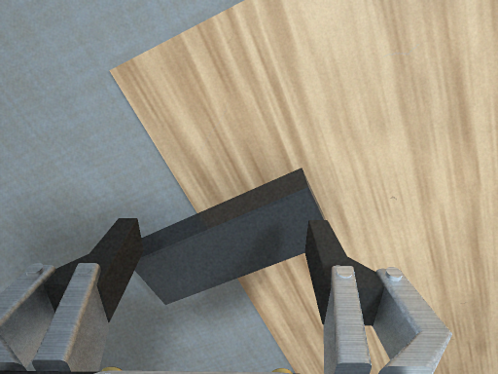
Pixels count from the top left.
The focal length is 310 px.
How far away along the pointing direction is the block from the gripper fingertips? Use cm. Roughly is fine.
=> 3
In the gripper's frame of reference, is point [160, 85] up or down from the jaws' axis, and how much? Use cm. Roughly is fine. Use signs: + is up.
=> 5
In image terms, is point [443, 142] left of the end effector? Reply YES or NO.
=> NO
